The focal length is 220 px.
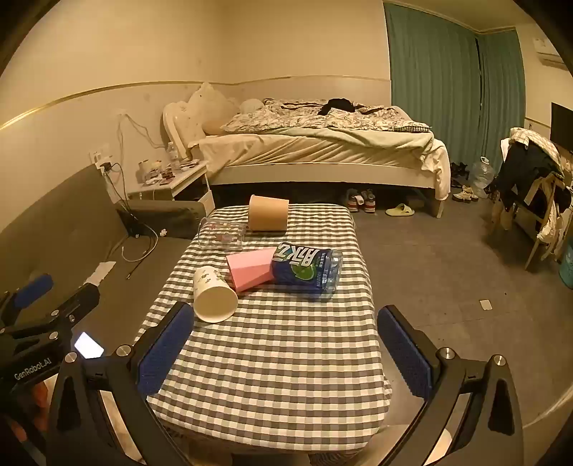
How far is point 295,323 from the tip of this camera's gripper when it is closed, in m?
0.216

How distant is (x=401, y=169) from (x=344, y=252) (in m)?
1.226

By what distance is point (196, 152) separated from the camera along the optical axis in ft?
4.928

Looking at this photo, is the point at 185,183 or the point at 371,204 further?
the point at 371,204

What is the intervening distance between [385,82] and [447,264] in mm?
2408

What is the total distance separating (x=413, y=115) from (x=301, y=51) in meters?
1.703

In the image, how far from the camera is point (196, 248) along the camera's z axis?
1.631ft

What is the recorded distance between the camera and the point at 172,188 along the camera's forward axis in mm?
1074

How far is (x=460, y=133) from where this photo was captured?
7.151 feet

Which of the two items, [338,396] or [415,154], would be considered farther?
[415,154]

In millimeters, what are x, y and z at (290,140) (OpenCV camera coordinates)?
(28, -674, 1380)

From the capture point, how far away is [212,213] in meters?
0.632

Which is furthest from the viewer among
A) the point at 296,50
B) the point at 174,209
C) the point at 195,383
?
the point at 296,50

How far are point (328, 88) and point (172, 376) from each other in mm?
3014

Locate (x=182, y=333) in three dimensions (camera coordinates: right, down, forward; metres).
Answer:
(-0.052, 0.046, 0.094)

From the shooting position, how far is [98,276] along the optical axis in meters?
0.712

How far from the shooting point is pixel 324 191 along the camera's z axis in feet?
5.786

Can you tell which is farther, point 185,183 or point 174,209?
point 185,183

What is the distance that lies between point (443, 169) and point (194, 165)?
174.3 cm

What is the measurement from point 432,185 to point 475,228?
0.575 metres

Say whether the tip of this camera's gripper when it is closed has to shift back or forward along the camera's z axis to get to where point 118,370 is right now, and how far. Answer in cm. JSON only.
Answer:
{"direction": "back", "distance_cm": 7.8}

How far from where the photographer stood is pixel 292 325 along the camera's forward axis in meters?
0.322

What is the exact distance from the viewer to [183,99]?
1.514 meters

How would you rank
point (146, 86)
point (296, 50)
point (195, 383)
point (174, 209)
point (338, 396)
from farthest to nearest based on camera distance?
point (296, 50)
point (146, 86)
point (174, 209)
point (195, 383)
point (338, 396)

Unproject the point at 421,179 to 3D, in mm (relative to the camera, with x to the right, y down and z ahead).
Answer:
(971, -441, 1335)

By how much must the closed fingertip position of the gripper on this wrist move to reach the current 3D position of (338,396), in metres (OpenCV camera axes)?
(0.065, 0.159, 0.092)

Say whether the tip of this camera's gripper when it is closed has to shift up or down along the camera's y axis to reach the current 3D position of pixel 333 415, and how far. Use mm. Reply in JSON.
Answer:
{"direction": "down", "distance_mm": 175}
